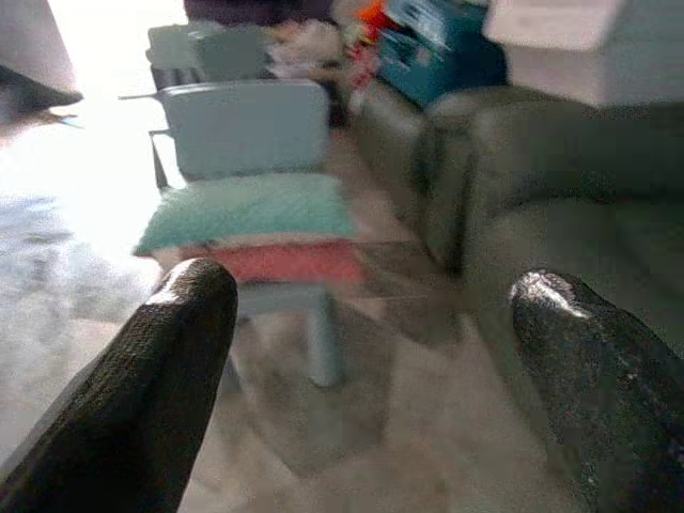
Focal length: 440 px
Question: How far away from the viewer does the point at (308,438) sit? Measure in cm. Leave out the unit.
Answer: 98.6

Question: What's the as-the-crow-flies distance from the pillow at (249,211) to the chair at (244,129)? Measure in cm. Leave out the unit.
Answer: 22.3

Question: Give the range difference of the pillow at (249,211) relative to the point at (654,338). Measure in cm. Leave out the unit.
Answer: 83.0

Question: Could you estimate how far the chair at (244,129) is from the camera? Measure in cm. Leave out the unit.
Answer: 99.6

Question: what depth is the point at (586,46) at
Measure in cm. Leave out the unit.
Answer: 87.3

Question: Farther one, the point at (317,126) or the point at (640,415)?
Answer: point at (317,126)

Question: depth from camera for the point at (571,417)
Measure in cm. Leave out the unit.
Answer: 7.8

